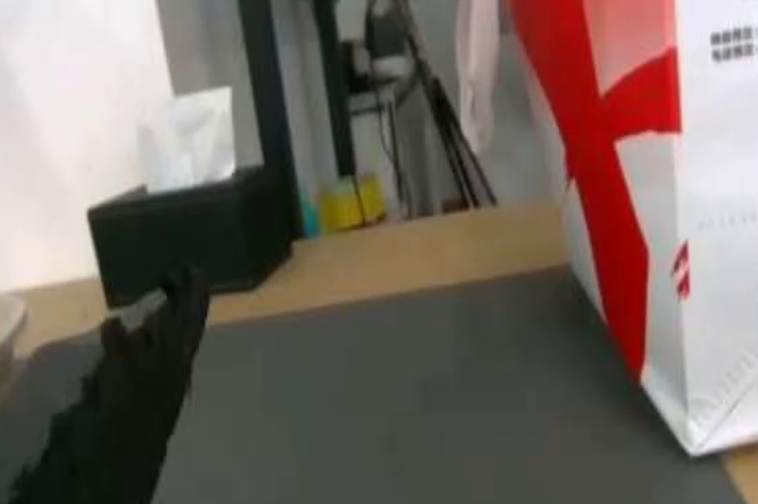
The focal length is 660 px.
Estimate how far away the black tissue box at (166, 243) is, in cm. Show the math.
Real size ≈ 23.2 cm
Endpoints: (97, 257), (291, 219)
Size in the image = sqrt((291 - 97)^2 + (257 - 219)^2) = 198 px
Depth = focal length * real size / size in the image = 660 * 23.2 / 198 = 77.3 cm
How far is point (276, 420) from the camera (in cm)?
49.3
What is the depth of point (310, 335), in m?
0.618
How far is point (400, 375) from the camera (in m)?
0.517
